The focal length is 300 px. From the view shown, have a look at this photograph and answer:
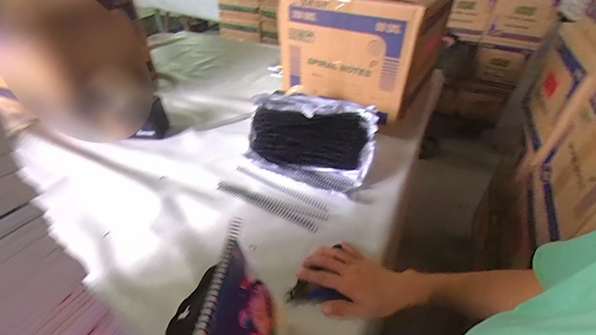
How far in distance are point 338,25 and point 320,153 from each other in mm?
281

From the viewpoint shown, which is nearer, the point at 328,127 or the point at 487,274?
the point at 487,274

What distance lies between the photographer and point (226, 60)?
4.109 ft

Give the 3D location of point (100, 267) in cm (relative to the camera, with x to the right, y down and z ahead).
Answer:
(-31.6, 16.0, 47.3)

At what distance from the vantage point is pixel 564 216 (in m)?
0.60

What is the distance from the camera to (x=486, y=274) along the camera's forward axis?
39.0 cm

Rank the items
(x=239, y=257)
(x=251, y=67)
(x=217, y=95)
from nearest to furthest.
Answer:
1. (x=239, y=257)
2. (x=217, y=95)
3. (x=251, y=67)

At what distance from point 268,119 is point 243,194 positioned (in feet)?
0.60

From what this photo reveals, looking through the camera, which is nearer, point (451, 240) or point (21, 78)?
point (21, 78)

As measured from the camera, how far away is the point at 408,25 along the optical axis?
22.68 inches

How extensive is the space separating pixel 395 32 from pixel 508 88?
172.7 centimetres

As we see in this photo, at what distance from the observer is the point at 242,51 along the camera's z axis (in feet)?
4.14

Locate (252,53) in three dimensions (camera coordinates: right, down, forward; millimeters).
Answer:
(-190, -480, 1244)

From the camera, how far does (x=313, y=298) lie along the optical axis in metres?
0.42

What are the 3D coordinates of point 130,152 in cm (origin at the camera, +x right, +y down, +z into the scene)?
(-39.6, -3.5, 69.9)

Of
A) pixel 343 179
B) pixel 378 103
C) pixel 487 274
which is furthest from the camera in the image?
pixel 378 103

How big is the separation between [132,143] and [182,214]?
0.30 m

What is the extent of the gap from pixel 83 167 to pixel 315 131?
0.51 metres

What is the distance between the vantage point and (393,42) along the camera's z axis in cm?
60.5

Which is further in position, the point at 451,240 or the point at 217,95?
the point at 451,240

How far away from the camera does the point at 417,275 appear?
40.6cm

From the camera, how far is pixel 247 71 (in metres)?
1.09

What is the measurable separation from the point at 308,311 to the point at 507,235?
1.06 meters
